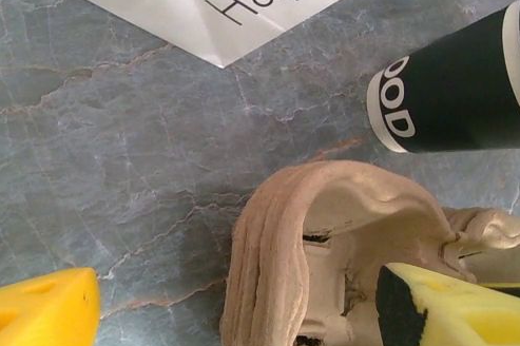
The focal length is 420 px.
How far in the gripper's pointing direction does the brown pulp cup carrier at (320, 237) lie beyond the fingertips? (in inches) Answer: about 3.6 in
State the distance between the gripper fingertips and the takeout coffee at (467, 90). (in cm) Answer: about 18.4 cm
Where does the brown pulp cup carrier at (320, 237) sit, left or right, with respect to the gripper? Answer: right
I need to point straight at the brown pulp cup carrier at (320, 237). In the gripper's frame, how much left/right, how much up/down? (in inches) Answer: 1.6 in to the right, 2.5 in down
